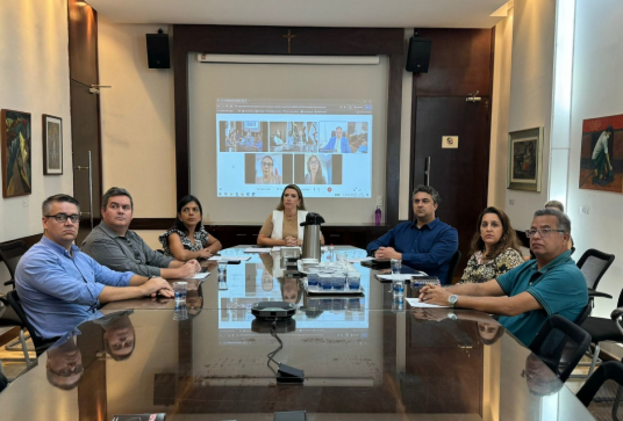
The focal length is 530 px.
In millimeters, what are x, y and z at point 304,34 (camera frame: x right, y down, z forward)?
(-85, -2142, 6512)

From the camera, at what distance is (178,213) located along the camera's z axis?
4449mm

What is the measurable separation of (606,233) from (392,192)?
9.20 ft

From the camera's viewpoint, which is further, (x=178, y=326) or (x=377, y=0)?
(x=377, y=0)

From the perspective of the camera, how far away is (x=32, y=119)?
4.97m

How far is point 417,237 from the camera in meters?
4.39

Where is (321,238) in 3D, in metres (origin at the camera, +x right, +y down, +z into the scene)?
(0.08, 0.24, 4.57)

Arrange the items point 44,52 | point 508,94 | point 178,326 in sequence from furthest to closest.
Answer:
point 508,94 > point 44,52 > point 178,326

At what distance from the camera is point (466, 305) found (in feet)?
8.31

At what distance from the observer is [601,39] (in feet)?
14.5

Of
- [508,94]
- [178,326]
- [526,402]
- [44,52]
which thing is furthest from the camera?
[508,94]

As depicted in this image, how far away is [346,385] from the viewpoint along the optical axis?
1587mm

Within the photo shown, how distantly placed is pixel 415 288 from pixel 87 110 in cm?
490

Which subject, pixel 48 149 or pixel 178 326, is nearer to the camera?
pixel 178 326

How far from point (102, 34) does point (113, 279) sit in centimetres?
457

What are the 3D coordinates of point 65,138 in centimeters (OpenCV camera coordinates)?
(-263, -77, 571)

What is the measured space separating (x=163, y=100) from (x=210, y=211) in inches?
59.1

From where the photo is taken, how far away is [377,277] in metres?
3.30

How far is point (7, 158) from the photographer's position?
4438 millimetres

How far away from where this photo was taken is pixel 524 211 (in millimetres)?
5688

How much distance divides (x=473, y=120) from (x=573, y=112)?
1927mm

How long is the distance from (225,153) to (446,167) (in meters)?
2.83

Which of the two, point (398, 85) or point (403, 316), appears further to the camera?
point (398, 85)
